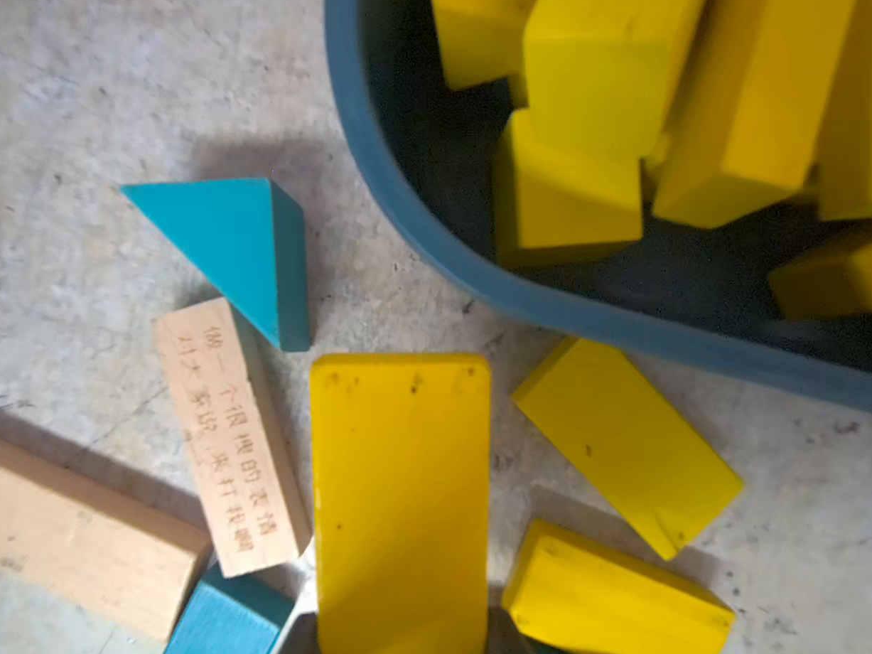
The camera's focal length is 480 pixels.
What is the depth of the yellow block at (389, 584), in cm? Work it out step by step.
Real size ≈ 2.8 cm
Endpoints: (317, 584), (486, 584)
Size in the image = 486 - 317 = 169 px
Depth = focal length * real size / size in the image = 480 * 2.8 / 169 = 8.0 cm
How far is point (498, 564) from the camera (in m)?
0.152
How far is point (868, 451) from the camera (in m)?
0.144
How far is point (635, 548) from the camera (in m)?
0.149
